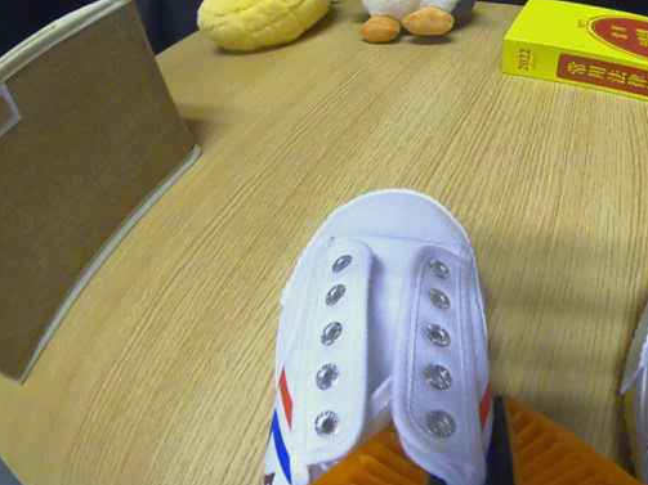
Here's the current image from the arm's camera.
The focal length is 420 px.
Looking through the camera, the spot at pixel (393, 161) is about 28.1 cm away.
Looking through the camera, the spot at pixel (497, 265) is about 20.4 cm away.
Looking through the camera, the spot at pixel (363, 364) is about 12.5 cm away.
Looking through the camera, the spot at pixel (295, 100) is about 37.4 cm away.
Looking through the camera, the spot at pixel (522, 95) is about 29.8 cm away.
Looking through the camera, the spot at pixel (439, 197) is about 24.7 cm away.
